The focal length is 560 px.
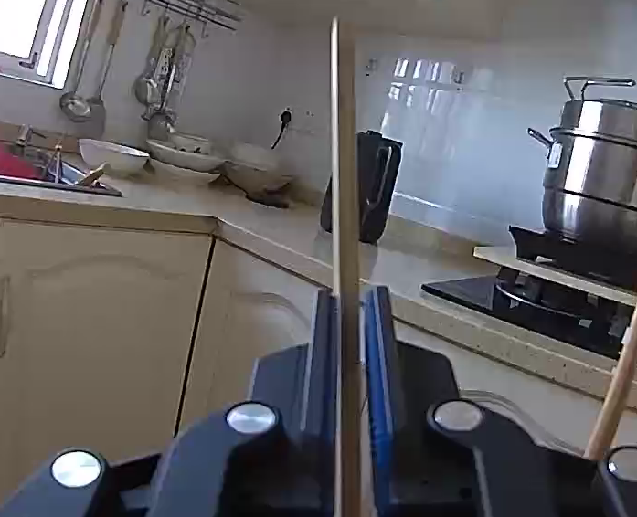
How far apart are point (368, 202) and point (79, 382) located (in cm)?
66.6

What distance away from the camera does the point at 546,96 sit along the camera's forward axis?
3.954ft

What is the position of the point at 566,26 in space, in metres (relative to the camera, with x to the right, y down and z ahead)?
(0.589, -0.535, 1.157)

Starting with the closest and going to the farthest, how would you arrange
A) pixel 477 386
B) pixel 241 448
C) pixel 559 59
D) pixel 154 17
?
pixel 241 448, pixel 477 386, pixel 559 59, pixel 154 17

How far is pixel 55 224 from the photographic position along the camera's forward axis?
0.796 metres

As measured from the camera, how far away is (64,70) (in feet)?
4.102

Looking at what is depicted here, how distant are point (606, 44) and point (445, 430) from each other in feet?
4.273

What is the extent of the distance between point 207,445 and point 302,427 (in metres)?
0.015

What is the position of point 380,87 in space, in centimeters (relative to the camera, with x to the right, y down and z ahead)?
(17.2, -47.3, 150.6)

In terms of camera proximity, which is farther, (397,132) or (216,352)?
(397,132)

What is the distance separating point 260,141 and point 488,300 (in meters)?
1.095

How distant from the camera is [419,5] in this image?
1.148m

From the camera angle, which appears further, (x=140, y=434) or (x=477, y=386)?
(x=140, y=434)

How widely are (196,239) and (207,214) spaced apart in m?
0.060

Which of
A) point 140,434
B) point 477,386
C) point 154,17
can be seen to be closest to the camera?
point 477,386

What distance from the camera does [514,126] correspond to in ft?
4.140

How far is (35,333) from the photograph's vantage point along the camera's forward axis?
32.23 inches

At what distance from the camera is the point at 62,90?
1256 mm

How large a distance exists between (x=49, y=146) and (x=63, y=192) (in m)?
0.411

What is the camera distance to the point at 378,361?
0.099 m

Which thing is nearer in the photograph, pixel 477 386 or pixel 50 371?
pixel 477 386

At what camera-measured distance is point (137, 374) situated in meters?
1.003

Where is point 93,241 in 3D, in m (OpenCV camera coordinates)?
(-0.360, -0.018, 0.856)
